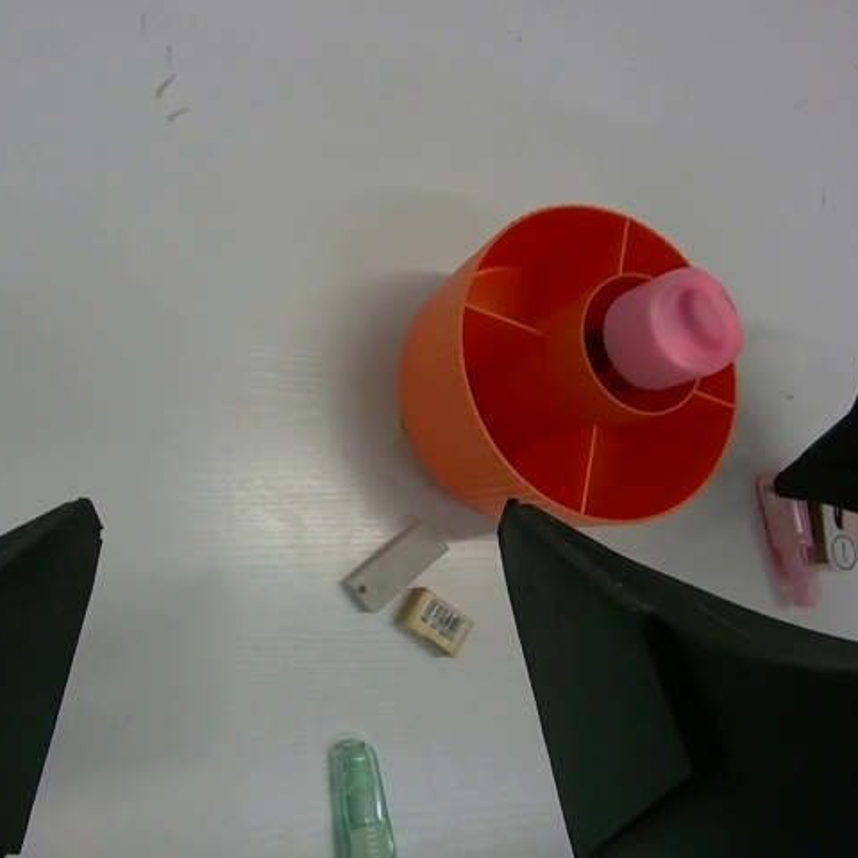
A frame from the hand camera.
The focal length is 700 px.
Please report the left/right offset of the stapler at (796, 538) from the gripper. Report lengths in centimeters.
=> Right 29.5 centimeters
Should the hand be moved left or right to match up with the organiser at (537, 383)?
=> Right
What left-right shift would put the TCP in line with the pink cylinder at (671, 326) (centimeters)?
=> Right 13.4 centimeters
